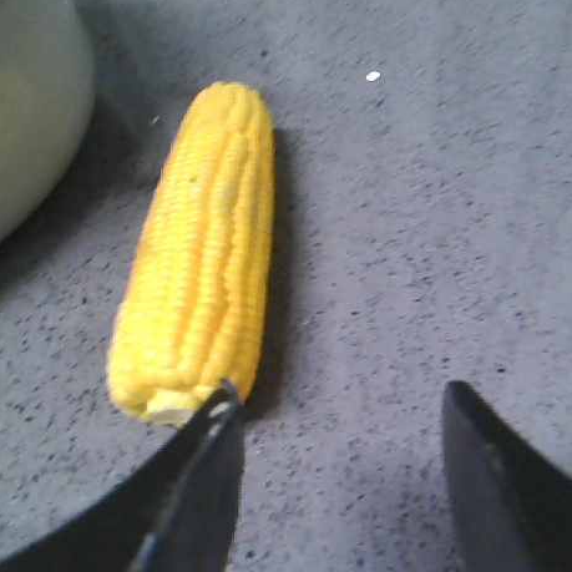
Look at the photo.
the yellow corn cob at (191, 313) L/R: Left
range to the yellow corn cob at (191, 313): 19.7 centimetres
